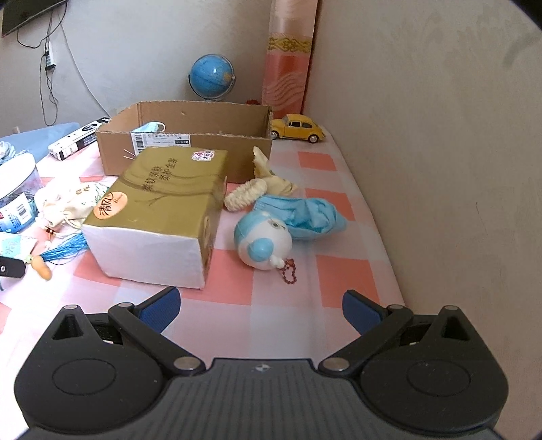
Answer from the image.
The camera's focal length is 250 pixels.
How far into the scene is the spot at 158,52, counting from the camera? 96 centimetres
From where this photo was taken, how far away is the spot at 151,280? 19 centimetres
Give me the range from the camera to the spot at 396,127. 24 centimetres
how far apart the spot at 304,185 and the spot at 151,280 22 centimetres
